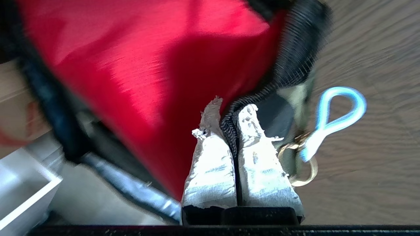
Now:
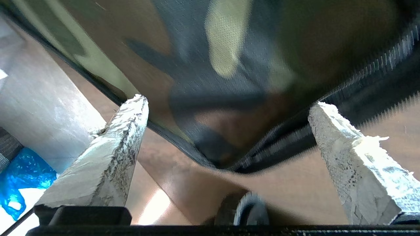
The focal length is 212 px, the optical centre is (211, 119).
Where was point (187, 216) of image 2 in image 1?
out of view
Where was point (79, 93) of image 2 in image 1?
hidden
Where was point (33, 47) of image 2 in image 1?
hidden
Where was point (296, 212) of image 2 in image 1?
out of view
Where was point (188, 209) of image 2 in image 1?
out of view
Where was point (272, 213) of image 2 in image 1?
out of view
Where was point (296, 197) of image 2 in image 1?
out of view
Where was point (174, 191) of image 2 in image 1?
out of view
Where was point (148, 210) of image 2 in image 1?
out of view
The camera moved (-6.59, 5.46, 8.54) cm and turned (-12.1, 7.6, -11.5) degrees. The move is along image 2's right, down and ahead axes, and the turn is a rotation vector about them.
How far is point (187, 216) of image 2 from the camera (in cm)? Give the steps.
Same point in image 1: out of view, so can't triangulate
Depth by eye ≈ 82.2 cm
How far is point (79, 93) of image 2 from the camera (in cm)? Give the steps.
Same point in image 1: hidden, so can't triangulate
Depth by eye ≈ 64.7 cm
